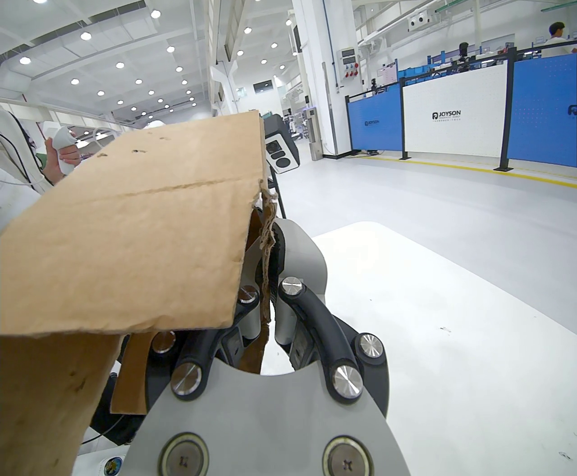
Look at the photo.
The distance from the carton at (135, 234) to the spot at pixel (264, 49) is 6.5m.
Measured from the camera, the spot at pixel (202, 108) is 5.5m away.
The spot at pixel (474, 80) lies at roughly 2.1m from the camera.
